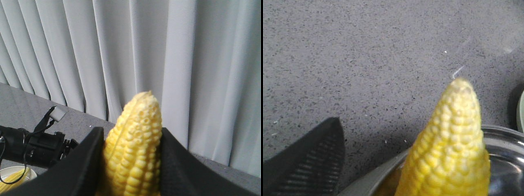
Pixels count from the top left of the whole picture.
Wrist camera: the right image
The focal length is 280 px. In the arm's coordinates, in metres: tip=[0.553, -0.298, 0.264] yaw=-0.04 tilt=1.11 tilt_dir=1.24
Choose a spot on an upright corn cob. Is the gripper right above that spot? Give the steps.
Upright corn cob: pixel (446, 167)
Where the gripper would land: (383, 167)
Error right in the picture ≈ -0.013 m (measured parallel to the ground, though from here the point appears right of the landing spot)
Error up in the picture ≈ -0.025 m
Picture right, in the arm's axes = (cos(yaw), sin(yaw)) = (cos(-0.04), sin(-0.04)) = (0.999, -0.040)
Picture up, in the arm's axes = (-sin(yaw), cos(yaw)) = (0.040, 0.999)
Move = error right × picture right + error up × picture up = -0.013 × (0.999, -0.040) + (-0.025) × (0.040, 0.999) = (-0.014, -0.024) m
Goal = tip + move = (0.553, -0.298) + (-0.014, -0.024) = (0.539, -0.322) m
Distance to move = √((-0.014)² + (-0.024)²) = 0.028 m
Lined up (within 0.02 m)? 0.028 ≥ 0.02, so no
